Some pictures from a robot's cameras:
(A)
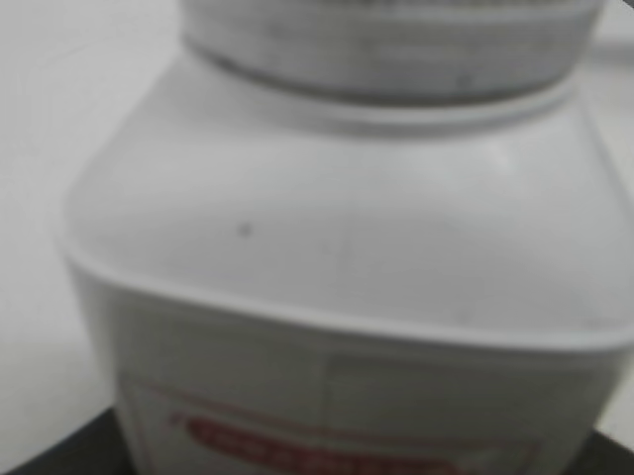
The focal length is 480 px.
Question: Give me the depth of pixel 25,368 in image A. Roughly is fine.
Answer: 6 inches.

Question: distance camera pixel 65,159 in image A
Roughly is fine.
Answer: 8 inches.

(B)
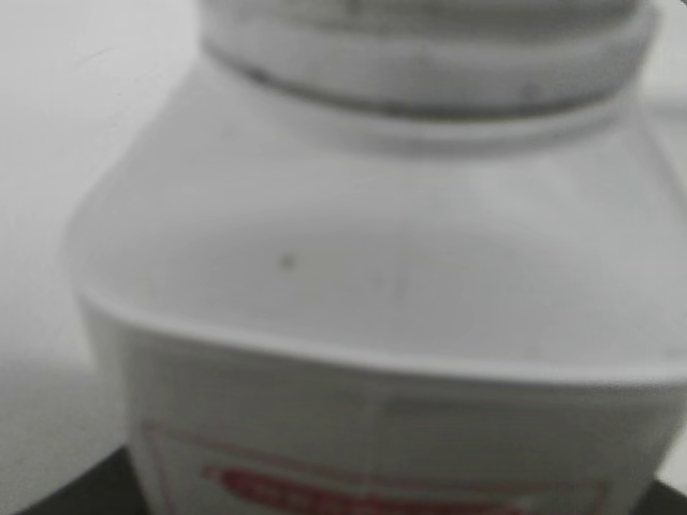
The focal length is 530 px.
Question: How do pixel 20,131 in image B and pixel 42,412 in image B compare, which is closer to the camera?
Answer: Pixel 42,412 in image B.

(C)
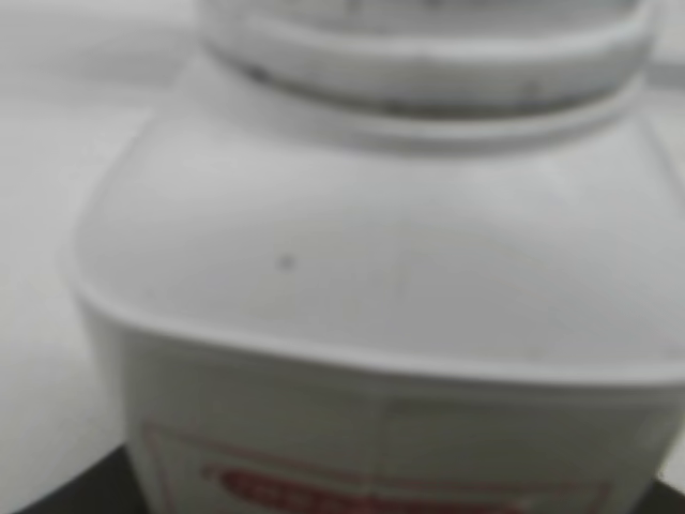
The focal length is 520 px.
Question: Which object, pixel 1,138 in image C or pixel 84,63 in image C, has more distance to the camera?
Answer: Pixel 84,63 in image C.

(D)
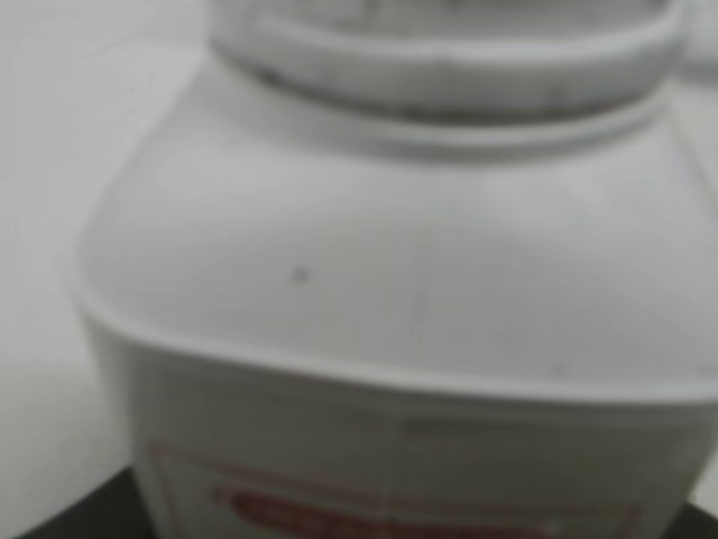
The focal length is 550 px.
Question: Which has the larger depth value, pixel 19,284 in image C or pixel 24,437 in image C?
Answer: Pixel 19,284 in image C.

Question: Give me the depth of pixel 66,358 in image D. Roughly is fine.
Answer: 6 inches.

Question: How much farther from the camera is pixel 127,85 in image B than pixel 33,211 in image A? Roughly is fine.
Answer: 3 inches.

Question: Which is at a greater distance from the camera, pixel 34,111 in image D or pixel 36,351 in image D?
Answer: Pixel 34,111 in image D.

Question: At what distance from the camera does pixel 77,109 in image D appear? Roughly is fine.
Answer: 9 inches.

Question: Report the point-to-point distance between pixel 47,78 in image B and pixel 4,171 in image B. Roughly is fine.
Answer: 3 inches.

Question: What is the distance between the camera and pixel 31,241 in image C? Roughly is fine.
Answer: 7 inches.

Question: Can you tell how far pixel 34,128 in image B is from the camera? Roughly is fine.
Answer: 9 inches.

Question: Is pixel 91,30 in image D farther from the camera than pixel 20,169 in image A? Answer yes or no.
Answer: Yes.

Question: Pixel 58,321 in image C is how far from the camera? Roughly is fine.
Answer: 6 inches.

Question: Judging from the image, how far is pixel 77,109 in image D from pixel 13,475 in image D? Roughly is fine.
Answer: 6 inches.

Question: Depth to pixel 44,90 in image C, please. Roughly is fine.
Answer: 9 inches.

